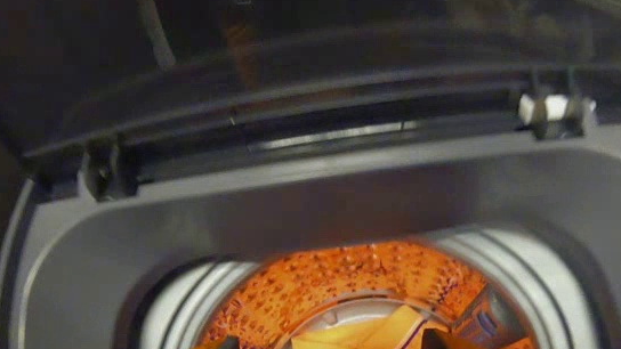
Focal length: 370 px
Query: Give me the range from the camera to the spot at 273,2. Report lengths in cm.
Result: Around 15.1 cm
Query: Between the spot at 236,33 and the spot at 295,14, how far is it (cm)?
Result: Around 3.0 cm
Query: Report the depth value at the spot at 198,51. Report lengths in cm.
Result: Around 16.9 cm
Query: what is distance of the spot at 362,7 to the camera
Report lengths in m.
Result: Around 0.152 m
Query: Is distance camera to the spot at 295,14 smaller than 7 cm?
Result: No
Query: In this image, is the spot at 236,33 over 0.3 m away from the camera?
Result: No
